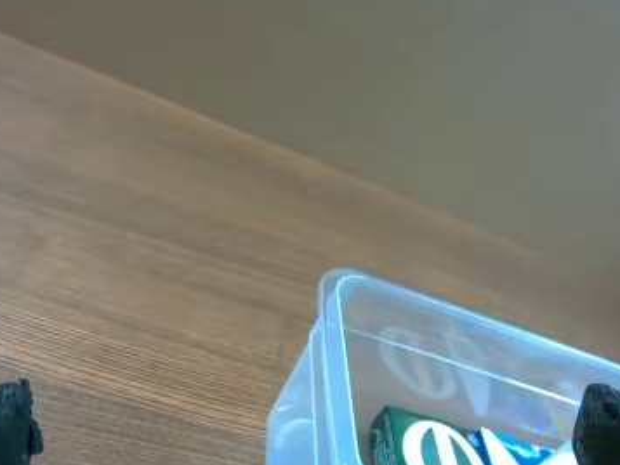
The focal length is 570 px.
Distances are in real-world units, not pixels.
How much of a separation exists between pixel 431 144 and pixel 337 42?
157 mm

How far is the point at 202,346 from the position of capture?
0.339 m

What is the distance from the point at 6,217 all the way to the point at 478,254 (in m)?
0.466

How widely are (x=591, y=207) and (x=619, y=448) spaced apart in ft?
2.185

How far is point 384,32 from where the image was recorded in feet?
1.838

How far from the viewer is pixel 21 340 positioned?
0.289m

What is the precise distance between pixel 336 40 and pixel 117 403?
0.415m

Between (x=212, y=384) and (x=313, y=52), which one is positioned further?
(x=313, y=52)

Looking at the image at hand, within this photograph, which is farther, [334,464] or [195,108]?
[195,108]

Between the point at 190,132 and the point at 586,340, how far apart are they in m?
0.450

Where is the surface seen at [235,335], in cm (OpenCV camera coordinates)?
(-4.7, 6.5, 36.0)

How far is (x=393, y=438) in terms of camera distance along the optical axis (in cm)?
30.3

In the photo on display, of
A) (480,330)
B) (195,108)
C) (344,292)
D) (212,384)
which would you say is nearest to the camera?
(344,292)

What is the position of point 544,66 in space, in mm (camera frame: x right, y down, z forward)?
(245, -173, 581)

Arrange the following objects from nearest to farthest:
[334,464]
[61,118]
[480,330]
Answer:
[334,464]
[480,330]
[61,118]

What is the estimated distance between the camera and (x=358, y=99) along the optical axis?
0.599m

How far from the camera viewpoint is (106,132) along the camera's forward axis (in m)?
0.493

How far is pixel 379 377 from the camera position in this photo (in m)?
0.324

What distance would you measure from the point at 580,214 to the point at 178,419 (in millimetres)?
569

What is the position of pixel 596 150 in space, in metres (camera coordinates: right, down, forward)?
(0.326, -0.094, 0.635)

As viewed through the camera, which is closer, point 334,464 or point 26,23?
point 334,464

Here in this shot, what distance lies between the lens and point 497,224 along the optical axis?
68.9 cm

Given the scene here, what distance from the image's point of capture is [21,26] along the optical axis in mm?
554
